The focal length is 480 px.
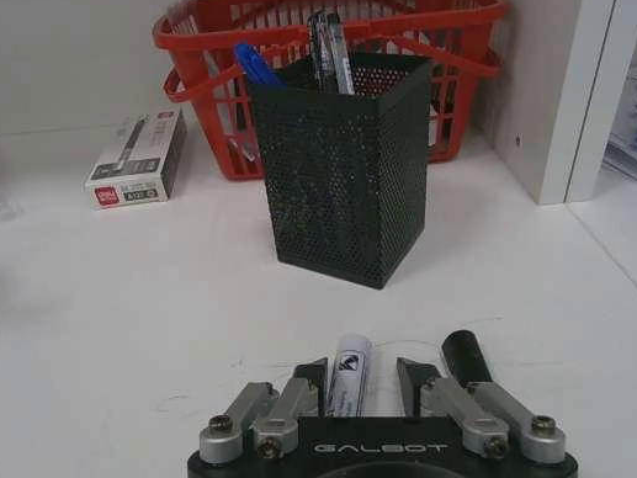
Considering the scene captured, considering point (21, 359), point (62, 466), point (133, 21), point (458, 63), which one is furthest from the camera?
point (133, 21)

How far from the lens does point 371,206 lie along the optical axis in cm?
23.6

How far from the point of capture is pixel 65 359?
241mm

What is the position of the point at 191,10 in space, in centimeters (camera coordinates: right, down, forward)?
(-10.5, -18.9, 41.2)

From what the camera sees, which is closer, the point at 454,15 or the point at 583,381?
the point at 583,381

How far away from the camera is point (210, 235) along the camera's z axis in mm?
322

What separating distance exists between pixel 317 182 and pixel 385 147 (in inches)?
1.61

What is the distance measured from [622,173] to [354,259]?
22.8 centimetres

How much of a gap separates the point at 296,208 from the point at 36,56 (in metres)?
0.362

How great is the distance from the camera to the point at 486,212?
12.44 inches

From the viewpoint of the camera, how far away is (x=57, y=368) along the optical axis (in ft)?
0.775

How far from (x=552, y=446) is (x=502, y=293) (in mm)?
146

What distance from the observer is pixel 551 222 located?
0.984 ft

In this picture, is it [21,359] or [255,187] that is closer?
[21,359]

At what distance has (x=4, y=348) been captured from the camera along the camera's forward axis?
251mm

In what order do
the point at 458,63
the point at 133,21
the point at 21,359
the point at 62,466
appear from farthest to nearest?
the point at 133,21
the point at 458,63
the point at 21,359
the point at 62,466

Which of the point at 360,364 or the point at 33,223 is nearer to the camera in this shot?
the point at 360,364

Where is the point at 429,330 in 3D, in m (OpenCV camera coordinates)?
(0.055, 0.046, 0.234)

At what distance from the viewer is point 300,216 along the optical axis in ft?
0.862

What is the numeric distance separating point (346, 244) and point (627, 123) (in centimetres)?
24.5

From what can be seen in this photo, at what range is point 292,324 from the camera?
0.246 metres

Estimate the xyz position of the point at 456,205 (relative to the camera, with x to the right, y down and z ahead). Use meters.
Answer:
(0.095, -0.023, 0.326)
